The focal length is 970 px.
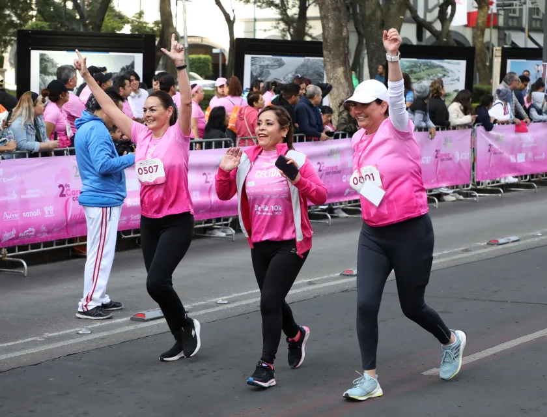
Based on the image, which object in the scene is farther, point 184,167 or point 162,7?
point 162,7

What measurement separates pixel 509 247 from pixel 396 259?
6197 millimetres

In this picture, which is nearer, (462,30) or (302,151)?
(302,151)

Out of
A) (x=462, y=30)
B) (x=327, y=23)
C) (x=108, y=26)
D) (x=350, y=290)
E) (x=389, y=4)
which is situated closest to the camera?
(x=350, y=290)

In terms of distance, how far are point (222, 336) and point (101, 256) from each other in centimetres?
142

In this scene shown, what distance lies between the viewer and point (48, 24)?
132 ft

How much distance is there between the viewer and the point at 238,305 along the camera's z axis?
332 inches

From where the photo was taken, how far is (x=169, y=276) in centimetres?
647

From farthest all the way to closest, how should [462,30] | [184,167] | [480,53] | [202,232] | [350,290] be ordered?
1. [462,30]
2. [480,53]
3. [202,232]
4. [350,290]
5. [184,167]

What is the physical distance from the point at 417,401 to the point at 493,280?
158 inches

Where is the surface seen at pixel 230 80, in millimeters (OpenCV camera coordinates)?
(-658, -1945, 14711)

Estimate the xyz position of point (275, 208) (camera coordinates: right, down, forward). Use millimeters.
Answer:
(14, 2, 5945)

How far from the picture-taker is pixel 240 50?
59.0 ft

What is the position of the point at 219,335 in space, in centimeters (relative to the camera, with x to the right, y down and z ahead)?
(-41, 96, 730)

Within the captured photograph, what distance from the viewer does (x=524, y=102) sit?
19016 millimetres

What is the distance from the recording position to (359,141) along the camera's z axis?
579 cm

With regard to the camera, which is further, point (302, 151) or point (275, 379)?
point (302, 151)

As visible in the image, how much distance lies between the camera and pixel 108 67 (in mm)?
15438

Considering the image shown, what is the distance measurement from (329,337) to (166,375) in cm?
147

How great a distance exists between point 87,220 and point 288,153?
108 inches

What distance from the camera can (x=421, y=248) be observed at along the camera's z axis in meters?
5.64

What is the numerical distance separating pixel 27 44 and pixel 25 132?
4.86m

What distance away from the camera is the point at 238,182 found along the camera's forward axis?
6.07 meters
